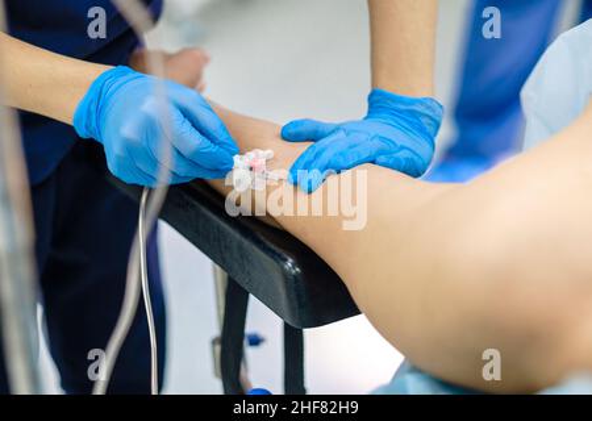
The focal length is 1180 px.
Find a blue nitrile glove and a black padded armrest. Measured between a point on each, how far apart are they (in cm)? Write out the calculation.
Blue nitrile glove: at (145, 129), depth ≈ 115.9 cm
Black padded armrest: at (255, 255), depth ≈ 113.6 cm
Difference across the image ≈ 16.5 cm
Depth difference = 115.9 − 113.6 = 2.3 cm
Total distance = √(difference across the image² + depth difference²) = √(16.5² + 2.3²) = 16.7 cm
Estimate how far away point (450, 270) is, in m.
0.98
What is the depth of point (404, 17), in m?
1.32
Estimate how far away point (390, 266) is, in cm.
103.6
